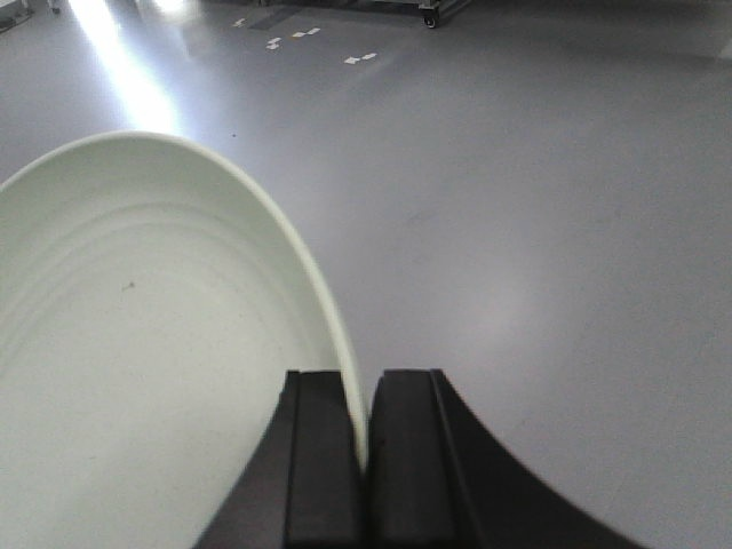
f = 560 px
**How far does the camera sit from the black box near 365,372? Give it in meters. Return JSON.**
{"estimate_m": null}

**Ranking the point at 48,82 and the point at 595,219 by distance from the camera, which comes out farther? Return JSON.**
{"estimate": "point at 48,82"}

**In three-dimensional space, how far apart are the point at 588,199 and the point at 553,264? Give it in meters. Return JSON.**
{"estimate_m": 0.27}

**Where in the image do you see a plate, and how far from the camera (in meters)? Return JSON.**
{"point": [137, 342], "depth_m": 0.18}

